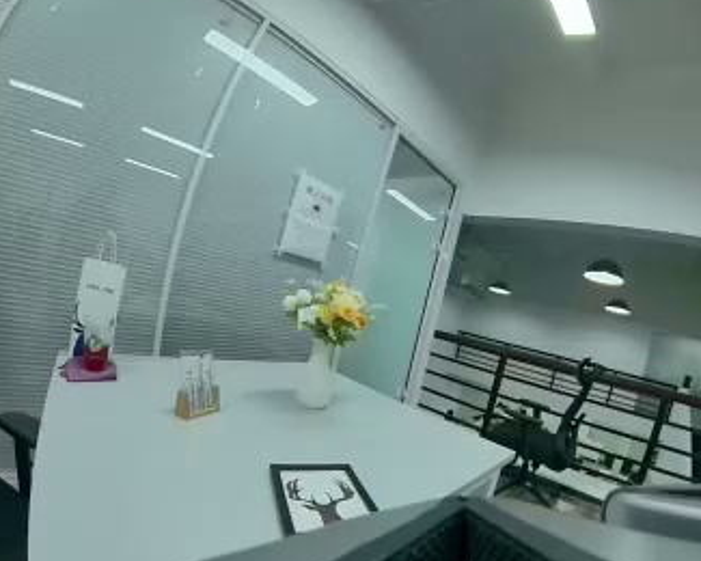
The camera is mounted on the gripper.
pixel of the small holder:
(197,395)
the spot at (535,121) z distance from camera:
2.73 metres
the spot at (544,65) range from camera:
2.67 metres
